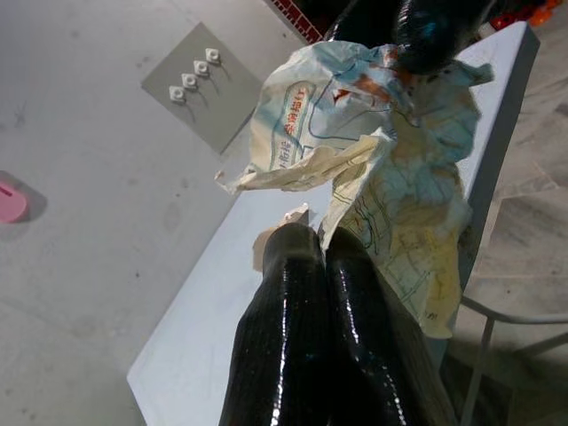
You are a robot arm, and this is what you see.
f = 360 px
What's the camera's distance to pixel (322,303)?
That's 6.4 cm.
Give the range difference of pixel (36,399) relative to pixel (261,151).
Close to 68.7 cm.
So how far away from us is pixel (141,368) in this picture?
The camera is 86.0 cm from pixel (141,368).
Report the depth value at pixel (109,216).
About 89.9 cm.
